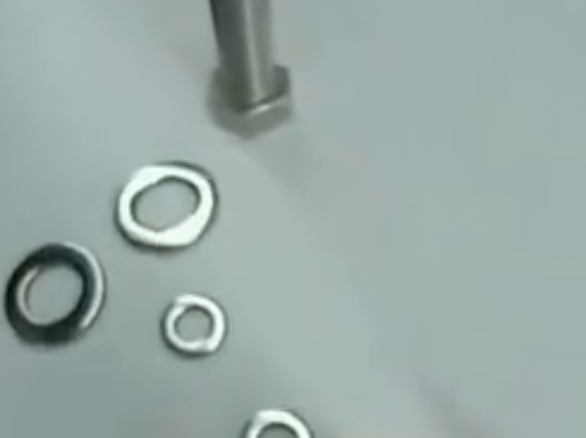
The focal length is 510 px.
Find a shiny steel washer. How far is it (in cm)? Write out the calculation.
Position in the image: (187, 230)
Opposite edges: (118, 205), (214, 205)
Span in pixels = 214 - 118 = 96 px
Actual span ~ 3.4 cm
Depth = focal length * actual span / span in pixels = 510 * 3.4 / 96 = 18.1 cm
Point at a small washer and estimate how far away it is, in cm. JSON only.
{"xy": [271, 420], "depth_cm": 13.0}
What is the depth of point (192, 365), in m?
0.141
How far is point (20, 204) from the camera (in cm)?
17.9
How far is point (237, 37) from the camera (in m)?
0.157
